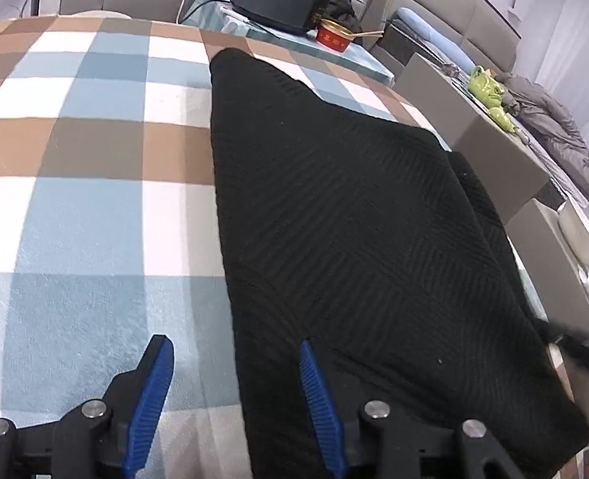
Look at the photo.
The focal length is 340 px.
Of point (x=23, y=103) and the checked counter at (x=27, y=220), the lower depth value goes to the checked counter at (x=27, y=220).
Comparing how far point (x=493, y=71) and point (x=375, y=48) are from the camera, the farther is point (x=493, y=71).
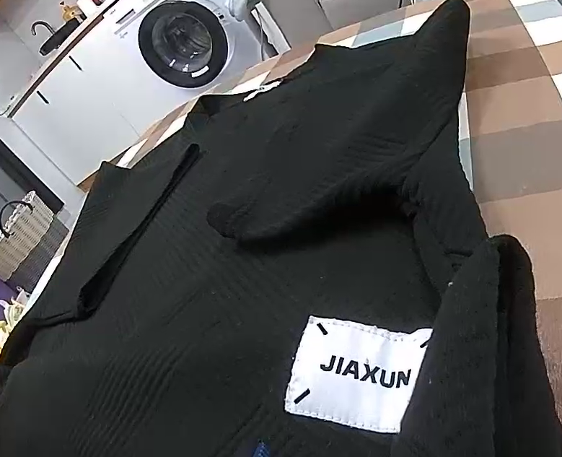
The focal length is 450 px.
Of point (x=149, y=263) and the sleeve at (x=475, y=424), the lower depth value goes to the sleeve at (x=475, y=424).
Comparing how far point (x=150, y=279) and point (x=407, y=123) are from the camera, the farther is point (x=150, y=279).
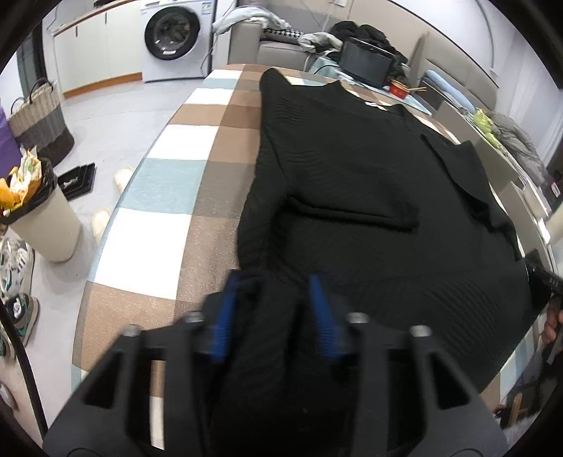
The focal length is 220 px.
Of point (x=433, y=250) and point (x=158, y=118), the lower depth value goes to point (x=433, y=250).
